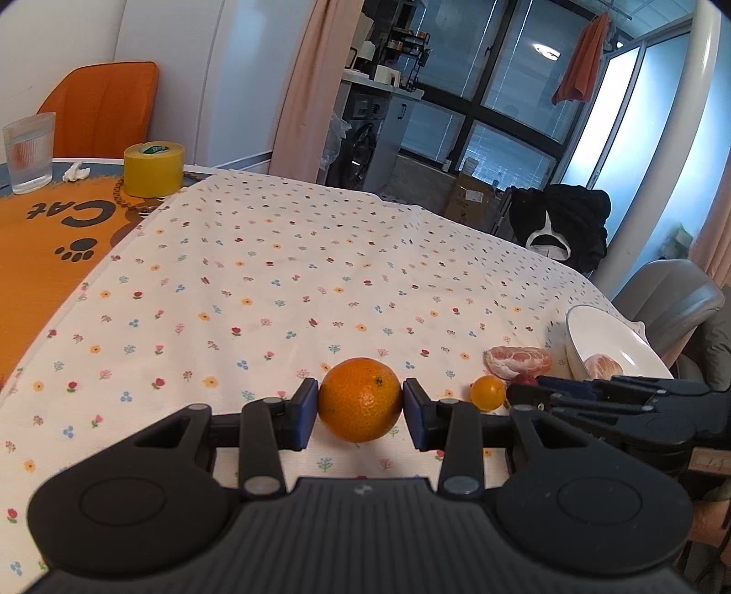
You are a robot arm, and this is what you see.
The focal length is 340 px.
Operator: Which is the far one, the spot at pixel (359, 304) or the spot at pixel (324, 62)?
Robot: the spot at pixel (324, 62)
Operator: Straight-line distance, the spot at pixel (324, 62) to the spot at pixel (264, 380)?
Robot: About 1.144 m apart.
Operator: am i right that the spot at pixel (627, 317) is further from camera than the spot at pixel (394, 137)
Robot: No.
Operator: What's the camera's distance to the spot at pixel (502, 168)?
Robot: Maybe 2.469 m.
